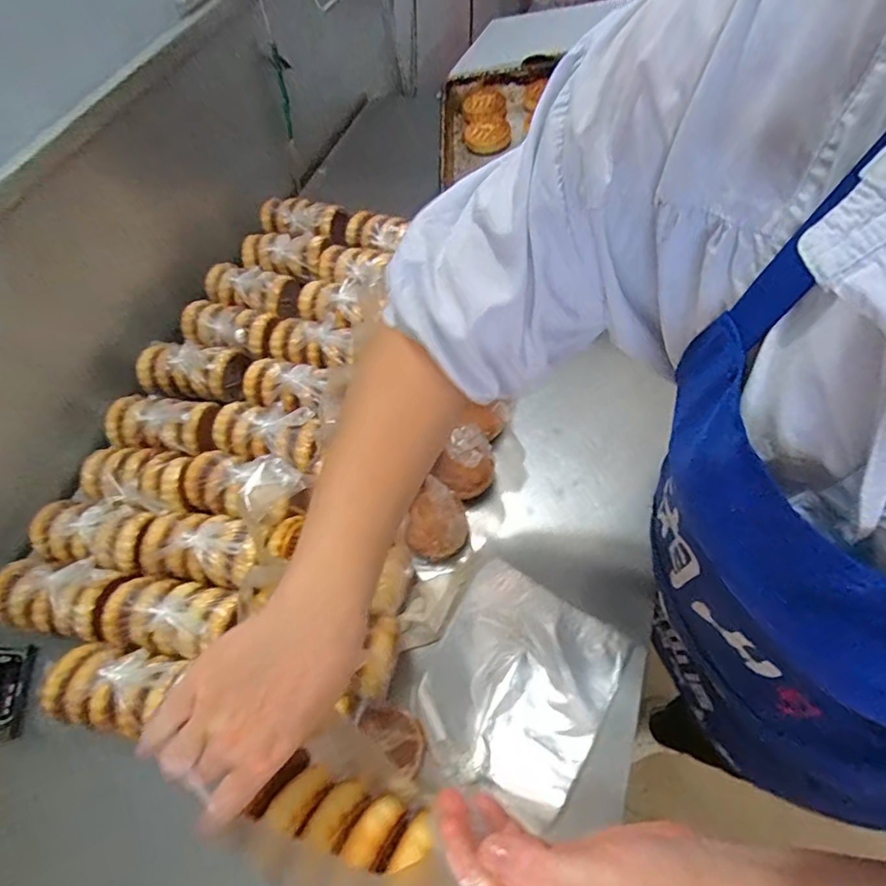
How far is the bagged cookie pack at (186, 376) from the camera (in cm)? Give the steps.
Edges: (135, 364), (243, 378)
Actual size ~ 16.0 cm
Size in the image = sqrt((243 - 135)**2 + (378 - 364)**2) = 109 px
Focal length ~ 510 px
Distance = focal length * actual size / size in the image = 510 * 16.0 / 109 = 74.9 cm
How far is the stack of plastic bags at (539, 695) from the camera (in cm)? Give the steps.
Edges: (553, 593), (432, 788)
Actual size ~ 24.0 cm
Size in the image = sqrt((553 - 432)**2 + (788 - 593)**2) = 229 px
Distance = focal length * actual size / size in the image = 510 * 24.0 / 229 = 53.4 cm
